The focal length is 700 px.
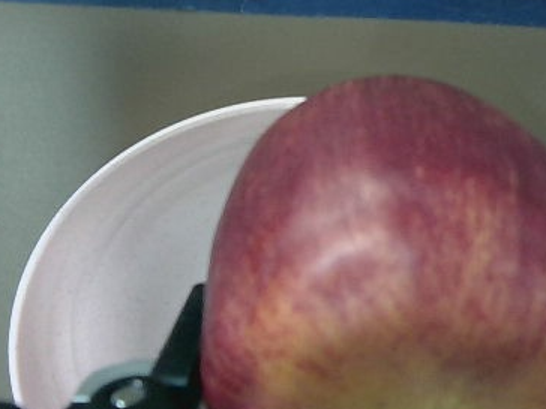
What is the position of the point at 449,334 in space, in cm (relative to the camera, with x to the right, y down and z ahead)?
(2.3, 1.7, 9.0)

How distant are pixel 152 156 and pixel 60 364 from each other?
3.44 inches

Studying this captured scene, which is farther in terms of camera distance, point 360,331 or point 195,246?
point 195,246

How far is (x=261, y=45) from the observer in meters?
0.22

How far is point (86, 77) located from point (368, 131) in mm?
149

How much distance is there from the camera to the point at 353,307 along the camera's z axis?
0.302ft

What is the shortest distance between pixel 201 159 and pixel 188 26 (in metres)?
0.04

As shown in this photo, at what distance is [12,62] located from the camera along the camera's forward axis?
23.1 cm

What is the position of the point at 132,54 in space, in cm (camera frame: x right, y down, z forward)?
(-4.5, -4.8, 22.7)

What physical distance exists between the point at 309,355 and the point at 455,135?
39 mm

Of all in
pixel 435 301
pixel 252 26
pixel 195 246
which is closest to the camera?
pixel 435 301

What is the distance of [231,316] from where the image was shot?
10.4cm

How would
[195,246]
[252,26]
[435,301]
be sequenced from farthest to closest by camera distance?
[195,246] > [252,26] > [435,301]

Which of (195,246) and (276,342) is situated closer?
(276,342)

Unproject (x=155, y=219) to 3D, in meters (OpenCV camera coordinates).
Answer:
(-0.038, 0.005, 0.238)

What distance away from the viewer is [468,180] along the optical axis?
3.78 inches

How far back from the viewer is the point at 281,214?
0.335 ft

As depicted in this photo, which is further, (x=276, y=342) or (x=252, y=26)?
(x=252, y=26)

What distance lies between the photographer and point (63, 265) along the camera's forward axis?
0.24 metres

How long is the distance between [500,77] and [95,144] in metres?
0.14

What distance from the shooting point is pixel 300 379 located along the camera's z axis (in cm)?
9.7

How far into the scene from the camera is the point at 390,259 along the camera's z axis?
0.09 m
